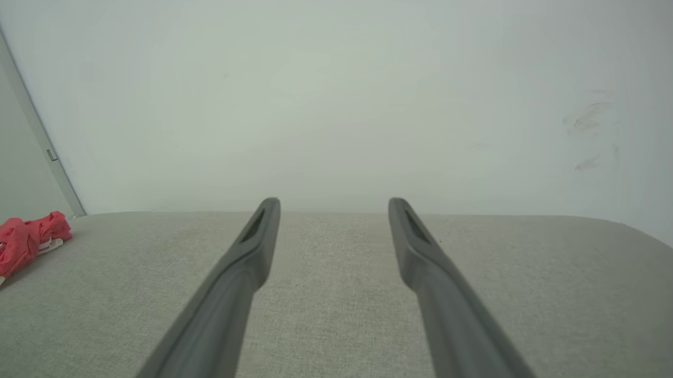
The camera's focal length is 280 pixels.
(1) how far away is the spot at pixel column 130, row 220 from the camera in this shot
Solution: About 53.0 centimetres.
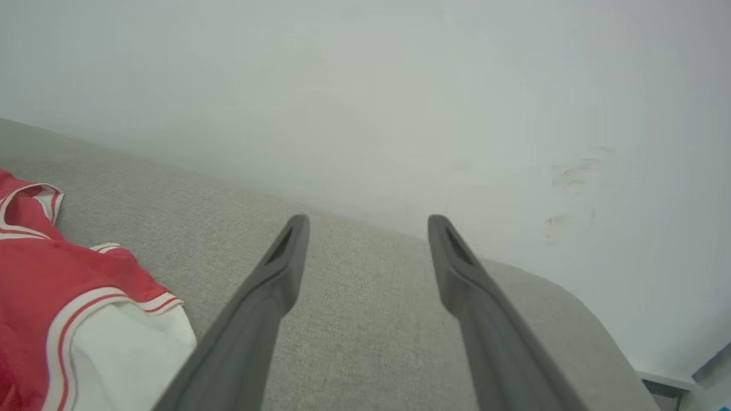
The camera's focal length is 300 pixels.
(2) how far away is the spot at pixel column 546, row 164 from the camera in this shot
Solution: About 52.1 centimetres.
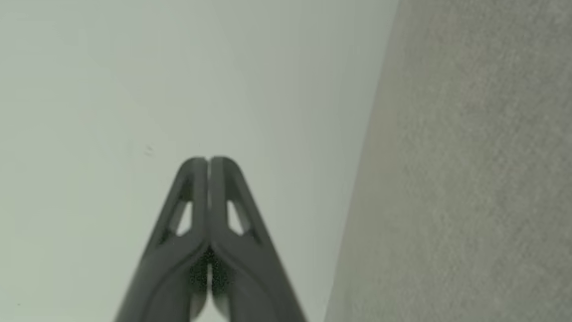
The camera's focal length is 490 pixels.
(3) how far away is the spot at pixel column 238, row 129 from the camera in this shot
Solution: About 69.0 centimetres.
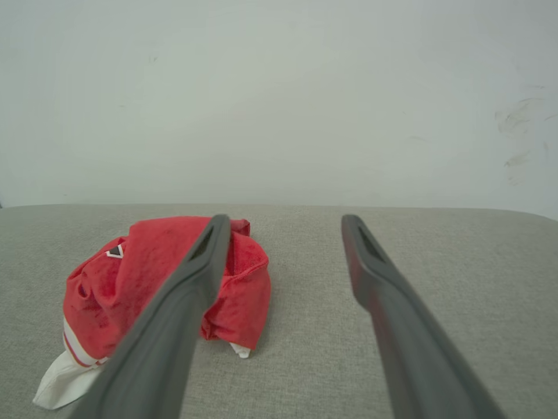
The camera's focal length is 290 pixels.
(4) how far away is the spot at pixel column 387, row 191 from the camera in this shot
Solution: About 63.7 centimetres.
